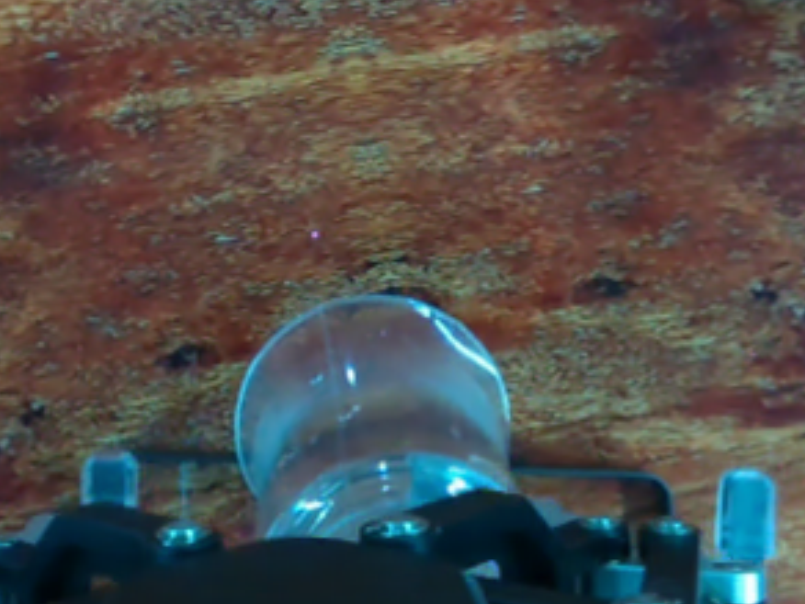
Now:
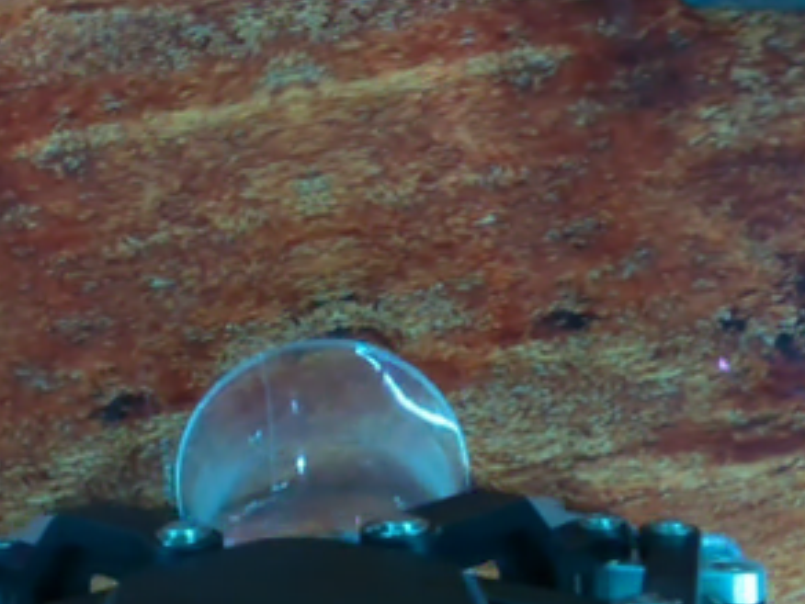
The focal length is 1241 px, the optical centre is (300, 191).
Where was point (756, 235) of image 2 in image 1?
[789, 211]
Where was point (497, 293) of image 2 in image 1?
[541, 259]
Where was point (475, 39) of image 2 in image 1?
[526, 17]
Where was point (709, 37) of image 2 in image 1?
[749, 20]
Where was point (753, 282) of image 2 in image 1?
[786, 255]
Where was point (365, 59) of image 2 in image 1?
[420, 33]
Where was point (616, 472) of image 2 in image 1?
[649, 433]
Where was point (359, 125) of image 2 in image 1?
[413, 96]
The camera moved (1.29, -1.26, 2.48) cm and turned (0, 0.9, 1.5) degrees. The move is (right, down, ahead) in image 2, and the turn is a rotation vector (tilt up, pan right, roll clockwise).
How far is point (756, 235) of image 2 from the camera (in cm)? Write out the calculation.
Same point in image 1: (789, 211)
Lens distortion: small
With the camera's turn undone = (789, 211) rotated by (0, -0.9, -1.5) degrees = (767, 198)
Disparity in y = 198 - 235 = -37 px
Pixels from centre = 198 - 191 = 7 px
Depth = (focal length × move down - pixels from centre × move ahead) / disparity = (1241 × (-1.26) - 7 × 2.48) / (-37) = (-1563.66 - 17.36) / (-37) = -1581.02 / (-37) = 42.7 cm
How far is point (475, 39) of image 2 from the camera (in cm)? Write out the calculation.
Same point in image 1: (526, 17)
Lens distortion: small
With the camera's turn undone = (526, 17) rotated by (0, -0.9, -1.5) degrees = (501, 12)
Disparity in y = 12 - 39 = -27 px
Pixels from centre = 12 - 191 = -179 px
Depth = (focal length × move down - pixels from centre × move ahead) / disparity = (1241 × (-1.26) - (-179) × 2.48) / (-27) = (-1563.66 - (-443.92)) / (-27) = -1119.74 / (-27) = 41.5 cm
